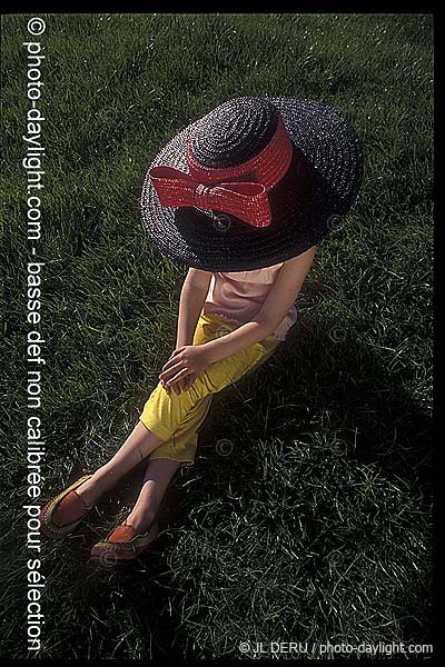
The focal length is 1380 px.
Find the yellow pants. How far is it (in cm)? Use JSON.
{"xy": [199, 395], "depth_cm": 324.5}
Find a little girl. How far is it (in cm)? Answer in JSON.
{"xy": [224, 311], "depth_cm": 329.3}
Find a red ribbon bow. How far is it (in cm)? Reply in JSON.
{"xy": [228, 182], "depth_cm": 304.8}
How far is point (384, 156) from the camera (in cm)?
378.5
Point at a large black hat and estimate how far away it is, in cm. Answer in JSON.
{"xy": [251, 183], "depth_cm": 304.4}
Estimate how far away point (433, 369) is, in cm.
338.8
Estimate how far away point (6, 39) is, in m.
3.93
